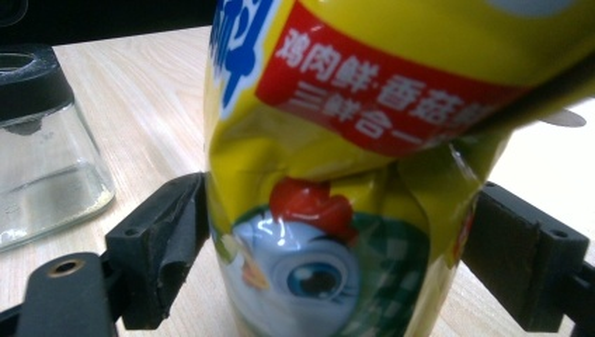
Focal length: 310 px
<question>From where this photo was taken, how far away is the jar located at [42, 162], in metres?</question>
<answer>About 0.147 m.</answer>
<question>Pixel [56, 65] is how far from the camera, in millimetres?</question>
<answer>About 144 mm.</answer>
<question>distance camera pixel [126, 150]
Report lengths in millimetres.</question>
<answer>About 234 mm.</answer>
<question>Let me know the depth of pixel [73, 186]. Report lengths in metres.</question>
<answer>About 0.190 m.</answer>
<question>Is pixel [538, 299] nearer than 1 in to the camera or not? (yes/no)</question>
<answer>No.</answer>
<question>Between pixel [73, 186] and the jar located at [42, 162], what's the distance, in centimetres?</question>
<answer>About 4.9 cm.</answer>
